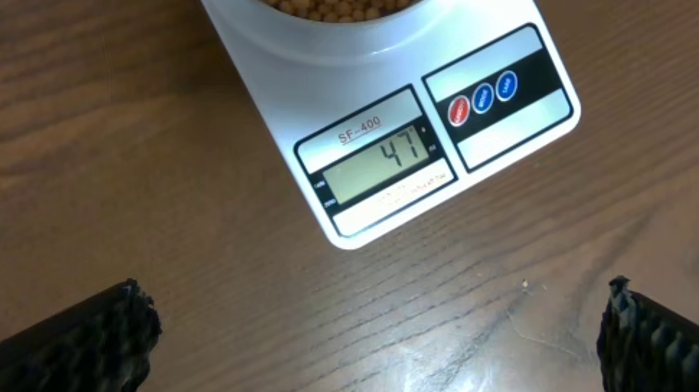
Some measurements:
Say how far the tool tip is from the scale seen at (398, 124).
15.0 cm.
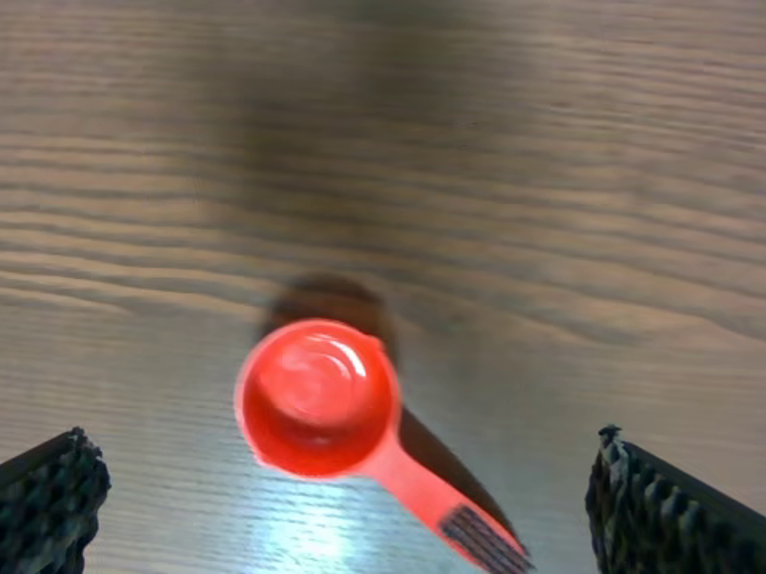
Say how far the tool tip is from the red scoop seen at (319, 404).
13.6 cm.
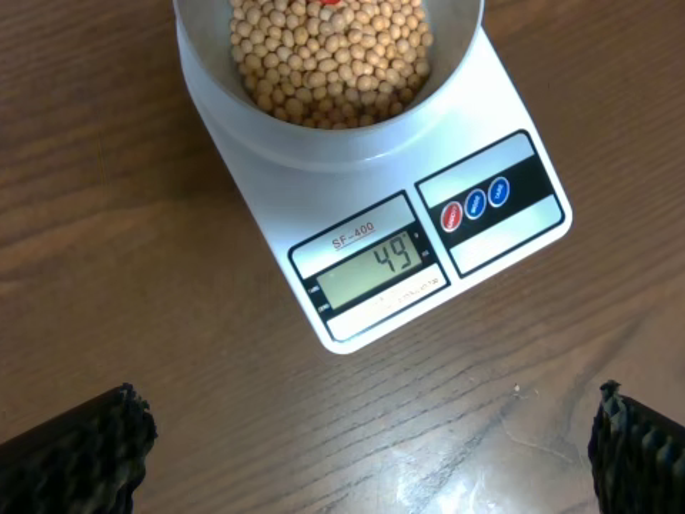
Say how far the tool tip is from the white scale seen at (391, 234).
14.9 cm.
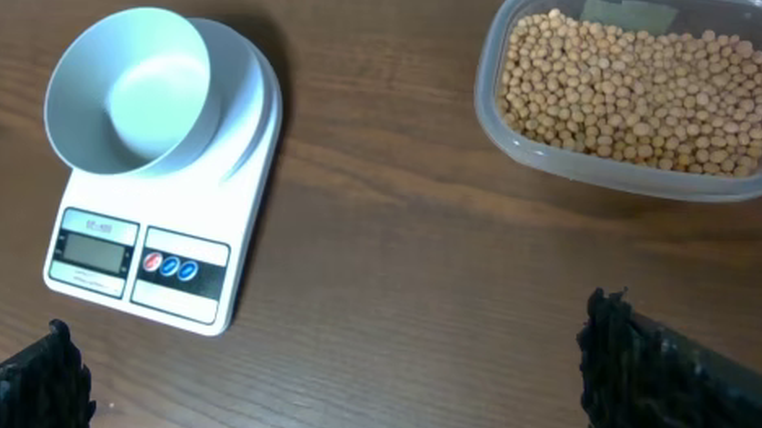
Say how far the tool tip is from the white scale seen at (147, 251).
30.5 cm.
